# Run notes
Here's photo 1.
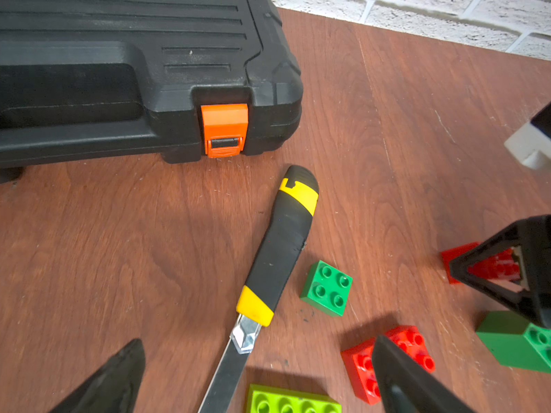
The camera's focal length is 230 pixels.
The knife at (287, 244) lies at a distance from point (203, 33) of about seventeen centimetres.
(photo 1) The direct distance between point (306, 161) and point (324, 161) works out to two centimetres.
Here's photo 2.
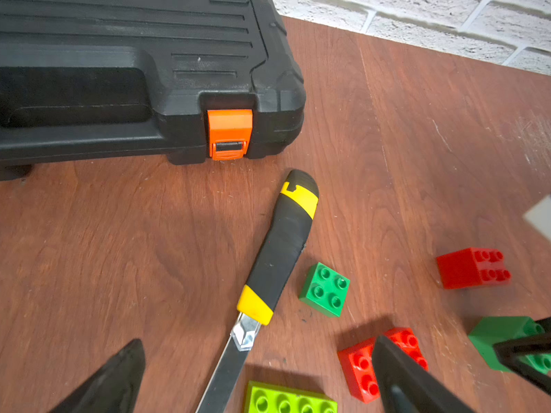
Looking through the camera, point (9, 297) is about sixteen centimetres away.
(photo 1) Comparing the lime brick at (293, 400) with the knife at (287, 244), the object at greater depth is the knife.
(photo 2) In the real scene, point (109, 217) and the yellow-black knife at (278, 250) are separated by fifteen centimetres, point to point.
